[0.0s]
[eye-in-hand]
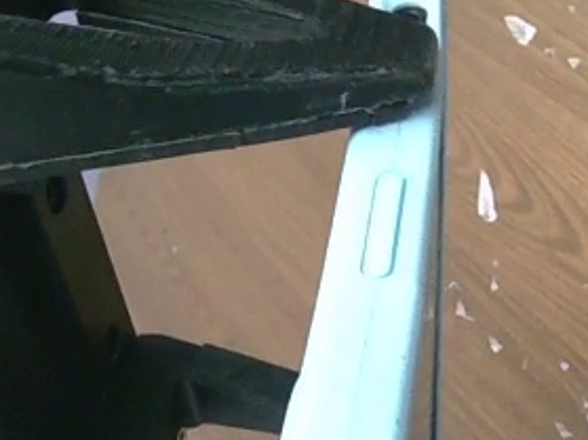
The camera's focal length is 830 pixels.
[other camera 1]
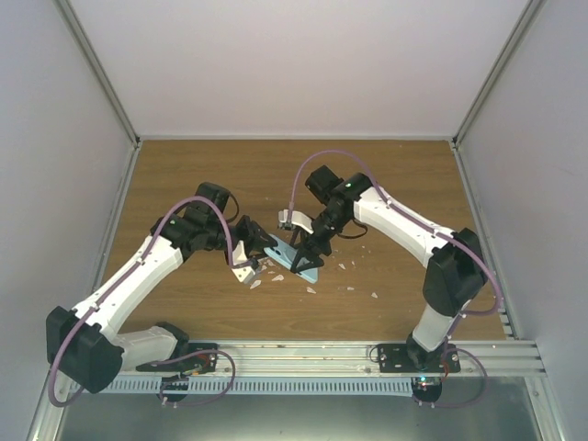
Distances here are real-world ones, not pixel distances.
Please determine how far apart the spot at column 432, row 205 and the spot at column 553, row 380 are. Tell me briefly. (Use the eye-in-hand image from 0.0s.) Just about 24.8 cm.
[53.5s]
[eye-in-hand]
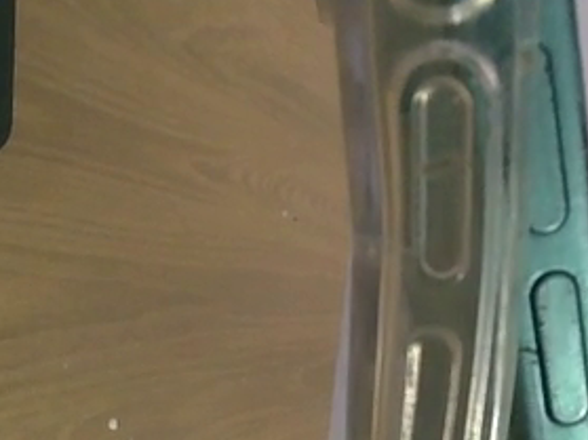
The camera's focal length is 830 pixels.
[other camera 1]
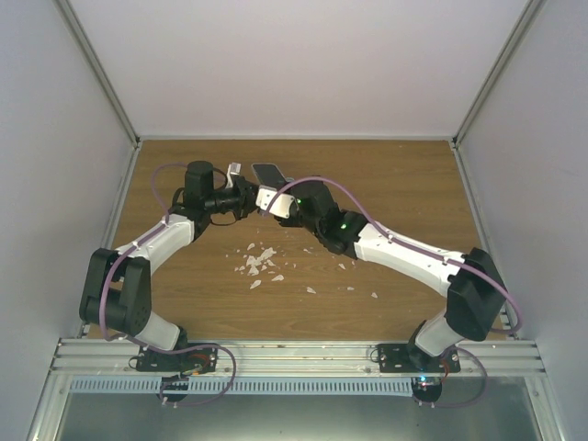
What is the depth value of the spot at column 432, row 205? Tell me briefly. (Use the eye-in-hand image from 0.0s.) Estimated at 9.9 cm.
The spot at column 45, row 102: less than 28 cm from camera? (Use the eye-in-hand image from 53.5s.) Nope
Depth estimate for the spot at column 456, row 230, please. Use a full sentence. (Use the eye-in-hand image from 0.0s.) The camera is 37.0 cm from the spot at column 456, row 230.
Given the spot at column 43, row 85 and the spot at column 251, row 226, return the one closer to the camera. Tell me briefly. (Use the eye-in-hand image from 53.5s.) Should be the spot at column 43, row 85.
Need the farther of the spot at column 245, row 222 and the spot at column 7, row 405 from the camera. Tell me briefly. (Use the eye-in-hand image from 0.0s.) It would be the spot at column 245, row 222.
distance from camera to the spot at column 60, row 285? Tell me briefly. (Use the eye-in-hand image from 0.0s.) Around 16.7 cm.
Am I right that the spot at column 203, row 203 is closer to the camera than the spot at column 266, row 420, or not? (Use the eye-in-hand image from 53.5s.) Yep
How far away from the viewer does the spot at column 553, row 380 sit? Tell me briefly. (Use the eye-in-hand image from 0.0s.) Somewhere near 32.1 cm.
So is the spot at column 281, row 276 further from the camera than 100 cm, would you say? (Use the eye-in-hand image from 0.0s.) Nope
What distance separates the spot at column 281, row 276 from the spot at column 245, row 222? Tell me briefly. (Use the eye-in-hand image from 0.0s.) Close to 5.3 cm.
